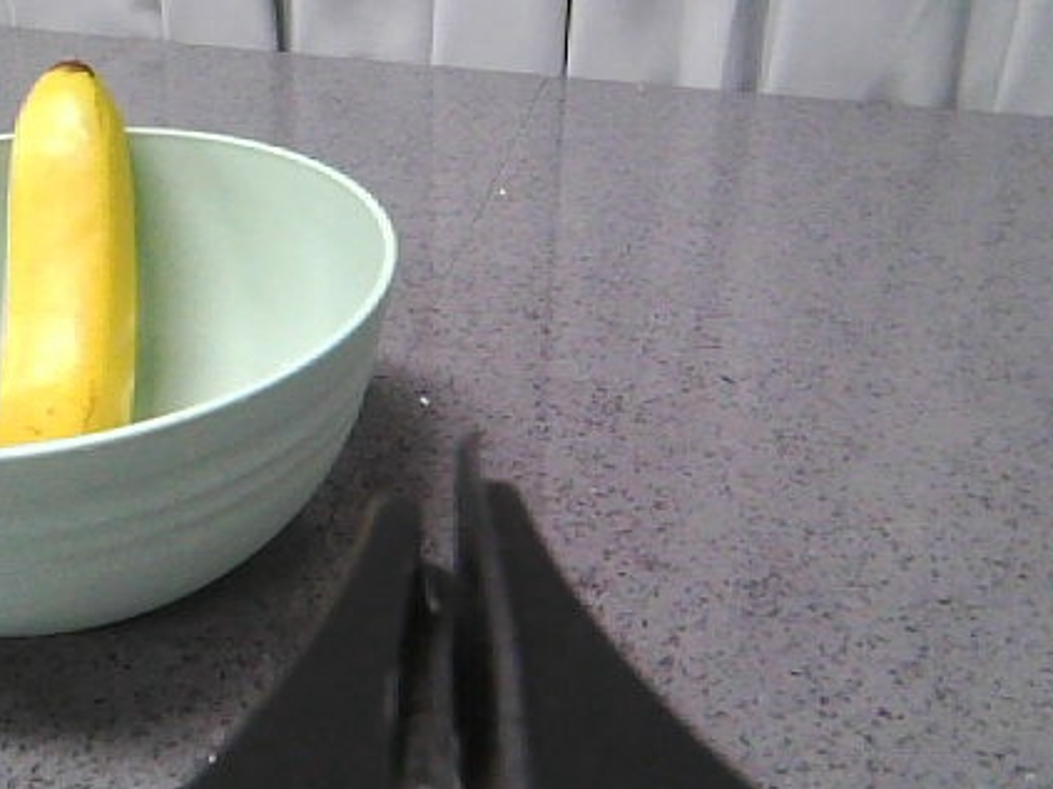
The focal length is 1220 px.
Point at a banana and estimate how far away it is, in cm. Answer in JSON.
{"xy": [65, 379], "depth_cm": 36.6}
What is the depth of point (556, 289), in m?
0.54
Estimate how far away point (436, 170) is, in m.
0.66
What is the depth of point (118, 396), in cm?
37.6
